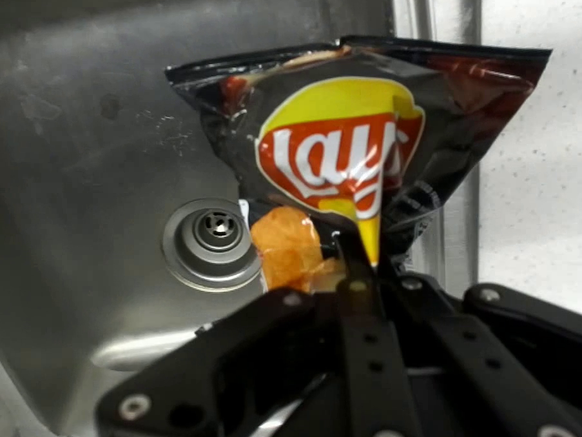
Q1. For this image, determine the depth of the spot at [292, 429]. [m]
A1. About 0.082 m.

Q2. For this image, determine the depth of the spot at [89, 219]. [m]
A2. About 0.481 m.

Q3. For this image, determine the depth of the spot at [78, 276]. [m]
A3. About 0.509 m.

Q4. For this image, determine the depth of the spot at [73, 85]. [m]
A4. About 0.414 m.

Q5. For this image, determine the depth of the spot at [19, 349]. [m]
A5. About 0.427 m.

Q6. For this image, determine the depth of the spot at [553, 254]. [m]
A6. About 0.368 m.

